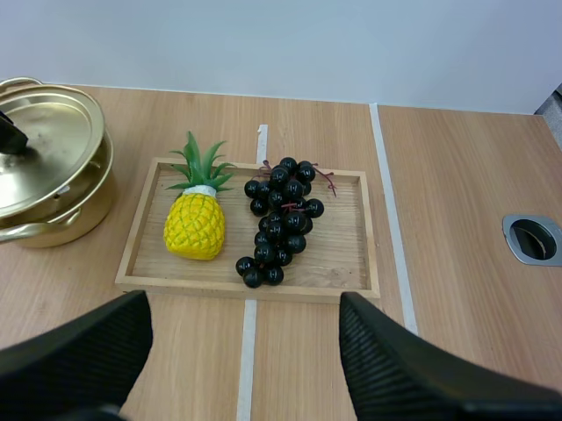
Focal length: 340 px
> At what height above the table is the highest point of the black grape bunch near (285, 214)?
It reaches 2.8 in.
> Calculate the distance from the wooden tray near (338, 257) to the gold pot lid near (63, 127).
Looks like 12.7 in.
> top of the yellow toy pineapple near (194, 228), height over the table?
Its top is 2.8 in up.
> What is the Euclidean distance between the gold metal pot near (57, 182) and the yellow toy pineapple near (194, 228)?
Best guess: 5.2 in.
